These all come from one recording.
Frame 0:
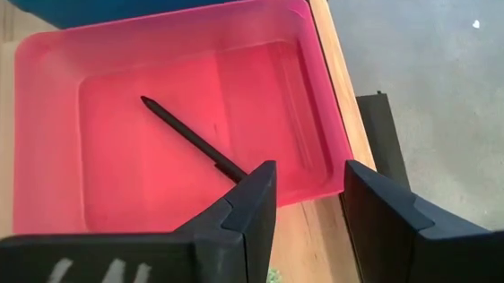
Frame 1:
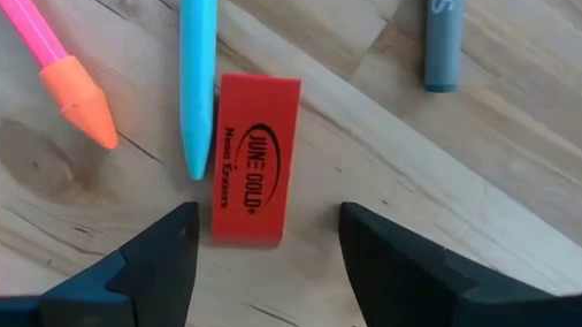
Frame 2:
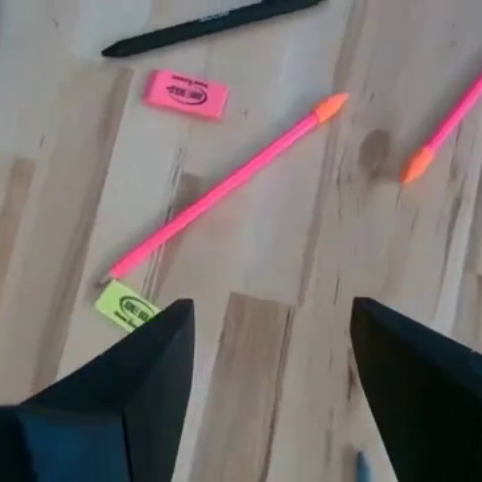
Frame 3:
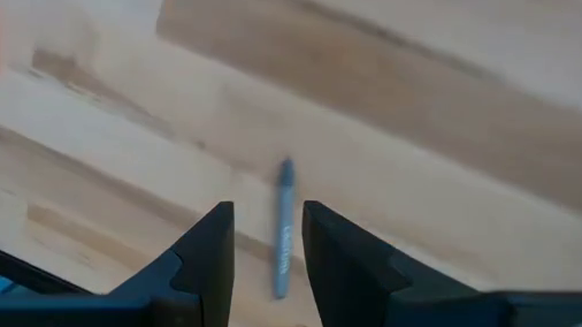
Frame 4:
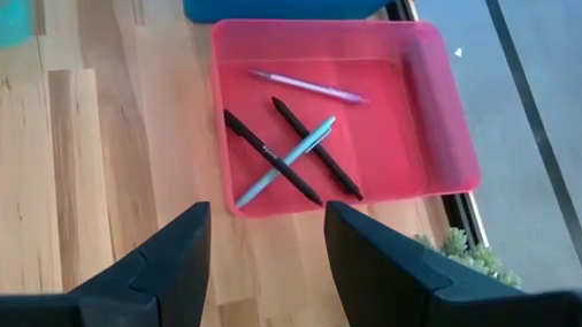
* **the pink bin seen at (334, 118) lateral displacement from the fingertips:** Right: 92 mm
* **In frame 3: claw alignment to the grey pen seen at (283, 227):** Right: 16 mm / down: 59 mm
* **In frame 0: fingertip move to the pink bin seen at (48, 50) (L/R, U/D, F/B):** Left: 226 mm / up: 25 mm / forward: 169 mm
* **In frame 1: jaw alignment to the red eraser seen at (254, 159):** Left: 6 mm / up: 19 mm
